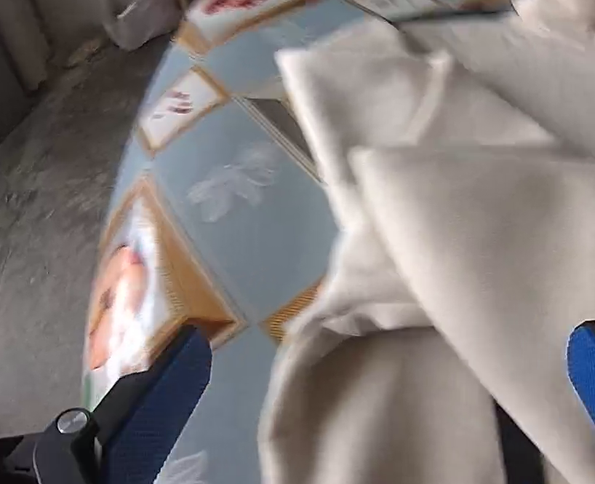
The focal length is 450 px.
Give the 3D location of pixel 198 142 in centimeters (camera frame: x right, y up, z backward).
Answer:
(-6.1, 5.9, -26.3)

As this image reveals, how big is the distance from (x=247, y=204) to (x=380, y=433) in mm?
130

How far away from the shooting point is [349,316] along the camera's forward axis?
0.542 feet

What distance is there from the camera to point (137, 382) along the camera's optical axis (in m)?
0.09

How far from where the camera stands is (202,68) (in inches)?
12.32

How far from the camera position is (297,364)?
162 mm

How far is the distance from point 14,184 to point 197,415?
3.552 ft

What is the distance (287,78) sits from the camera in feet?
0.87

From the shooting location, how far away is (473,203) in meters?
0.16

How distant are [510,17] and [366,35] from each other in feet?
0.44

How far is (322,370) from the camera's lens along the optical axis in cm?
16.7

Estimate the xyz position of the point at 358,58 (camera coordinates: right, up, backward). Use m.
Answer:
(0.034, 0.112, -0.256)

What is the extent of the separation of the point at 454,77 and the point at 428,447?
18.8 centimetres

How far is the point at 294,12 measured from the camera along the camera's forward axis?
0.34m

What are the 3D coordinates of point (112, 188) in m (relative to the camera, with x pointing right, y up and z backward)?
(-0.412, 0.108, -0.921)

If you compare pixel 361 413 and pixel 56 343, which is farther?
pixel 56 343

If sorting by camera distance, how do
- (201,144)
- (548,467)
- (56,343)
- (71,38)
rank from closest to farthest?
(548,467)
(201,144)
(56,343)
(71,38)

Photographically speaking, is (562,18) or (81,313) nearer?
(562,18)

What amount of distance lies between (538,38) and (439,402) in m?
0.28

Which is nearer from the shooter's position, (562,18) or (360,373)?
(360,373)

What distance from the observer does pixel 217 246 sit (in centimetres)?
21.8

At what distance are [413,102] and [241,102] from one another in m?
0.11

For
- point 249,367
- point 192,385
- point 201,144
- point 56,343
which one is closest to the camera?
point 192,385
